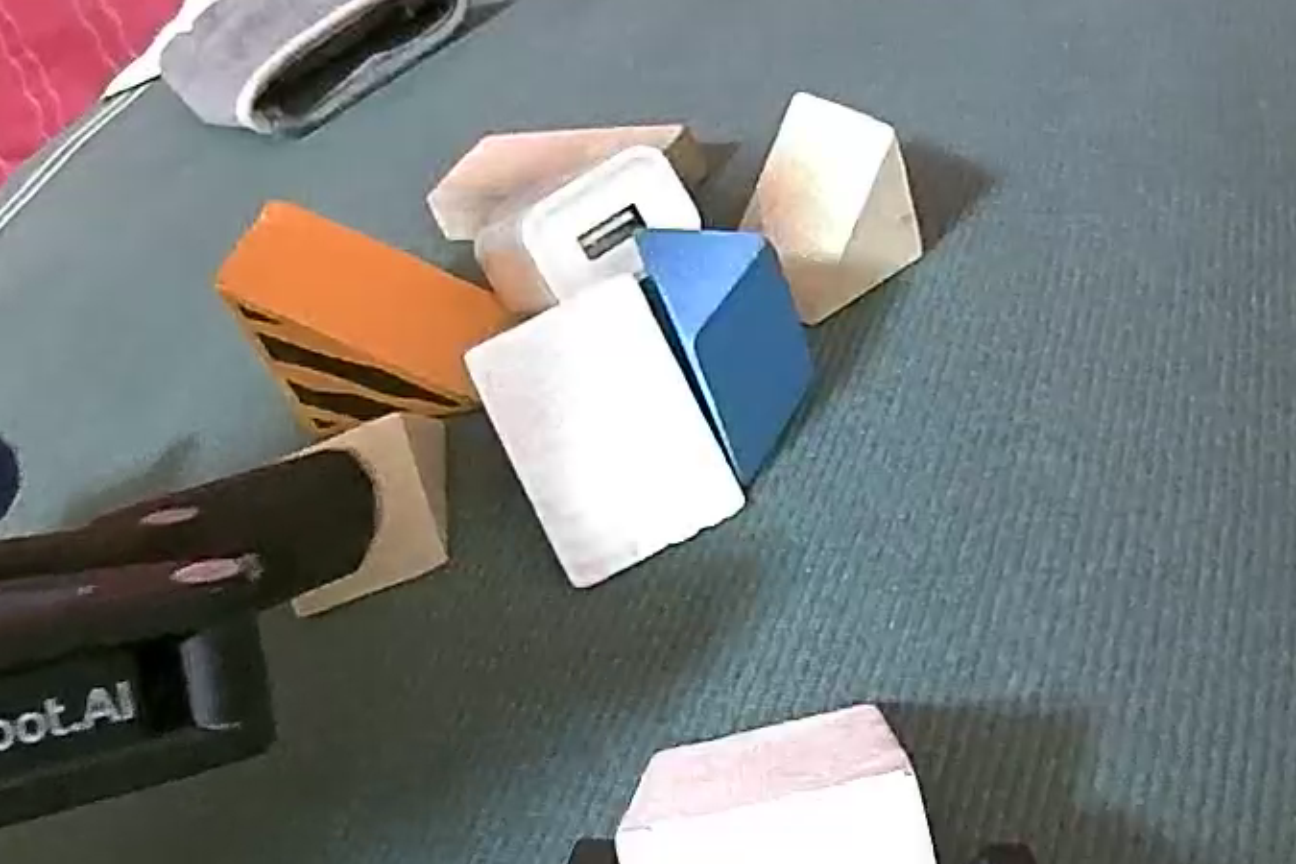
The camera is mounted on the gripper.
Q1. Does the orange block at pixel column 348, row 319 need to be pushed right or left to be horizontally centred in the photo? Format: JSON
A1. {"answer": "right"}

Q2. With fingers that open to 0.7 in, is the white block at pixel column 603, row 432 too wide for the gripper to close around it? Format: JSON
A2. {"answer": true}

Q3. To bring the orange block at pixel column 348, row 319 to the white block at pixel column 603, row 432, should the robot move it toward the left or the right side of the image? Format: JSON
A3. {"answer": "right"}

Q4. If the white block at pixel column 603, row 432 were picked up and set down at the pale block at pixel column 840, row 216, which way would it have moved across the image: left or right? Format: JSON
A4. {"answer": "right"}

